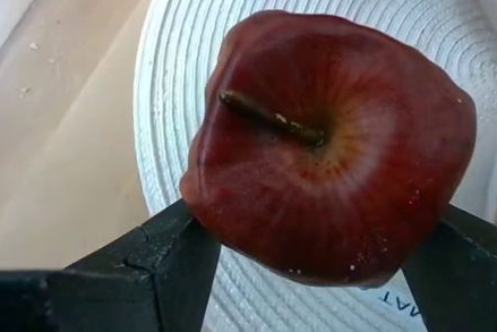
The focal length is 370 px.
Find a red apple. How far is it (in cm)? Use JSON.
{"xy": [328, 145], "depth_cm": 6.9}
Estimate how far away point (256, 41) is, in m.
0.07
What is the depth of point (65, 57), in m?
0.19
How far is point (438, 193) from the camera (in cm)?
6.9
